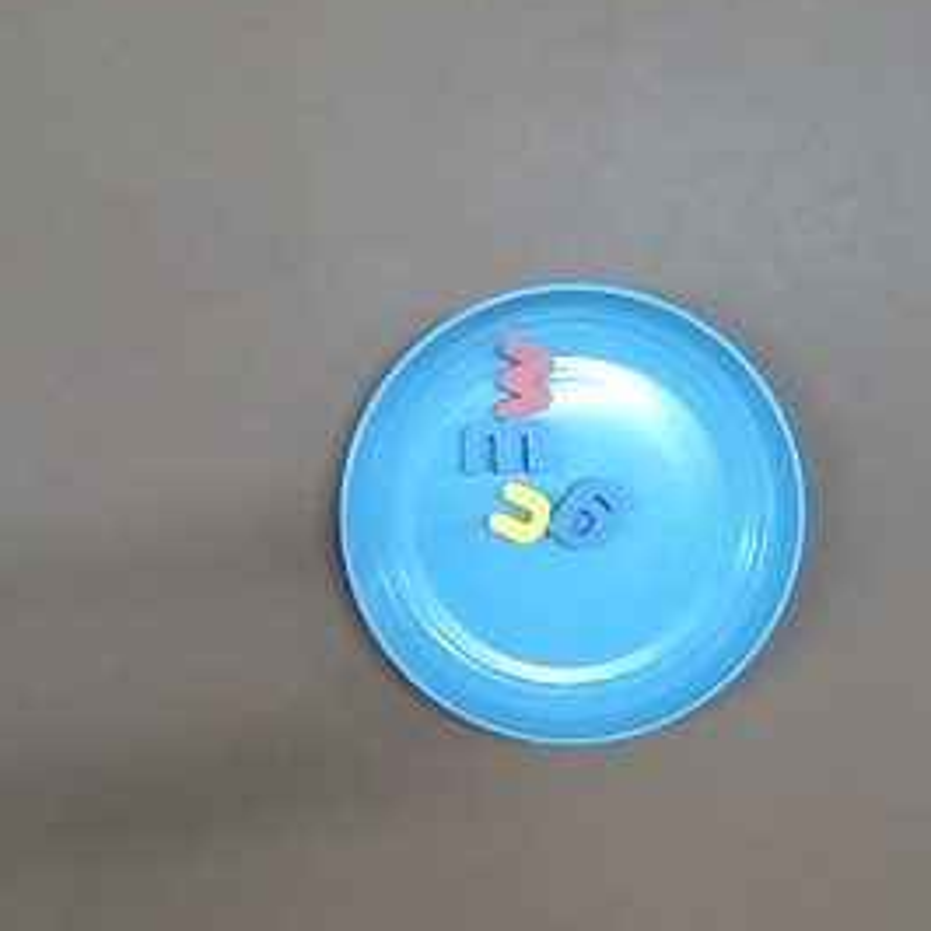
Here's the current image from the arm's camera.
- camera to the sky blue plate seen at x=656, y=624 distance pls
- The depth is 60.2 centimetres.
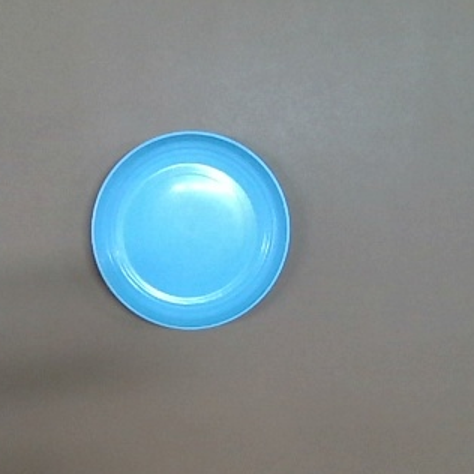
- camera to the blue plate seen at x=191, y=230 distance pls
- The depth is 59.6 centimetres.
